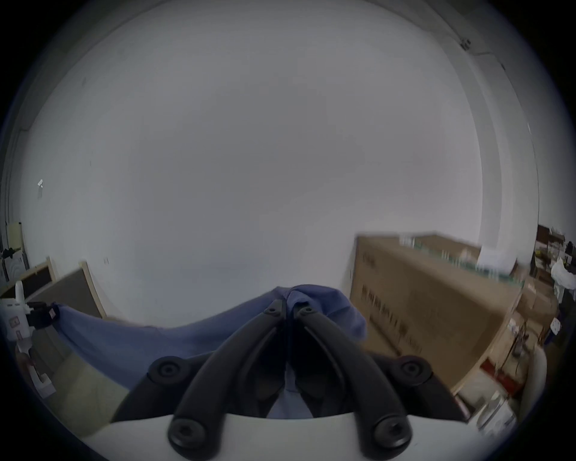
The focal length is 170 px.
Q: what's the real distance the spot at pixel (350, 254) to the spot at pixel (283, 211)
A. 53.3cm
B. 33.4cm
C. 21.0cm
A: B
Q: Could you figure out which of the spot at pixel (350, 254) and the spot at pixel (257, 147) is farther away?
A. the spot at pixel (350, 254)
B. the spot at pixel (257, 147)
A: A
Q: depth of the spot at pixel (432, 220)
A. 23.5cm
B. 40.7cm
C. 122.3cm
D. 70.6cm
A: D
